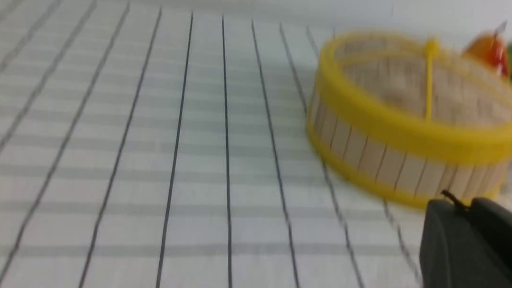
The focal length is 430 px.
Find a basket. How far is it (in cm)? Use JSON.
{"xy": [391, 165], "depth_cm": 39.3}
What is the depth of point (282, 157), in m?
0.435
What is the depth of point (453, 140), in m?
0.370
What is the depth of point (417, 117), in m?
0.378
